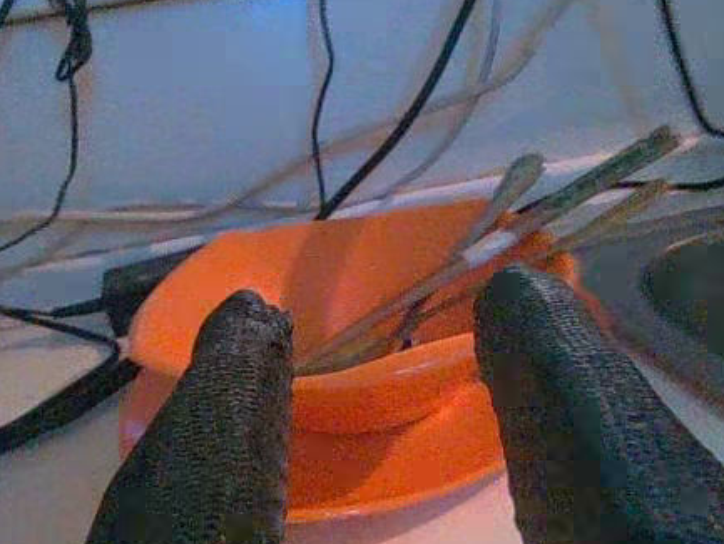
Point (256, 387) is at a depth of 7.8 cm.
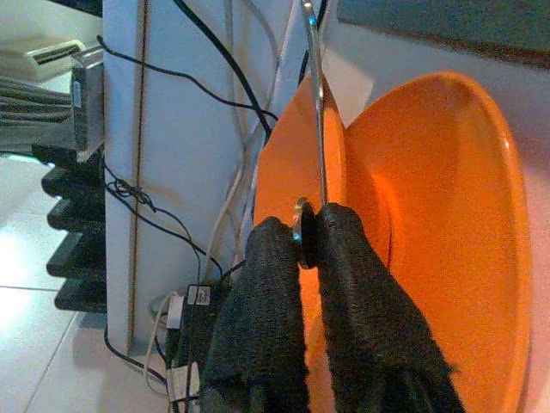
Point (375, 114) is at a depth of 20.7 cm.
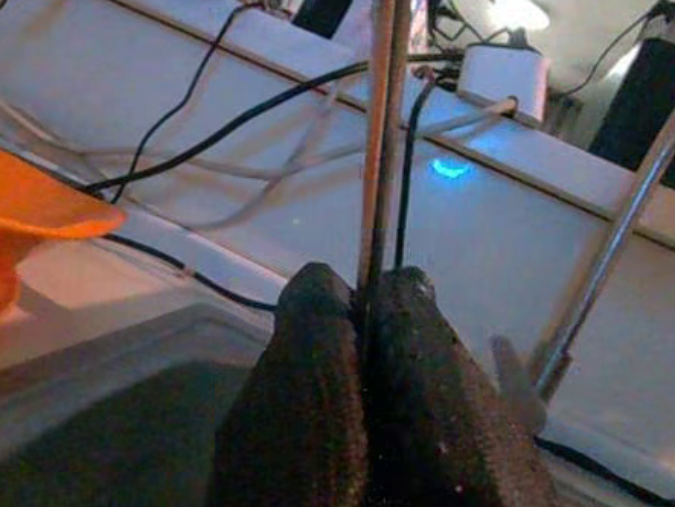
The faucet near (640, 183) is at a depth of 44.6 cm.
